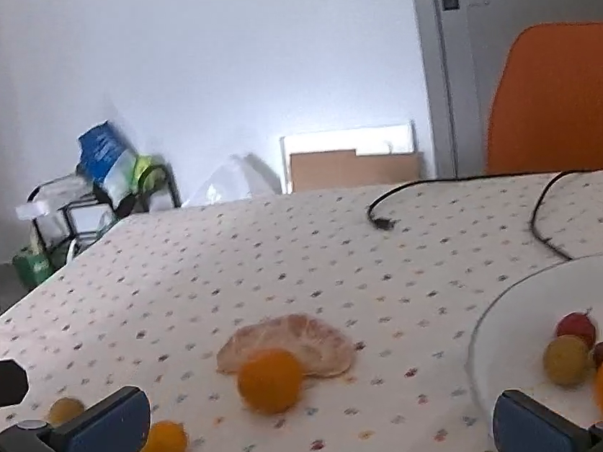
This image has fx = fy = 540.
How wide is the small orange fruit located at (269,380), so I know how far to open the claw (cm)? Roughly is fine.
Somewhere near 4 centimeters.
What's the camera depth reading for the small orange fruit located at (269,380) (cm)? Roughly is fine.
About 29 centimeters from the camera.
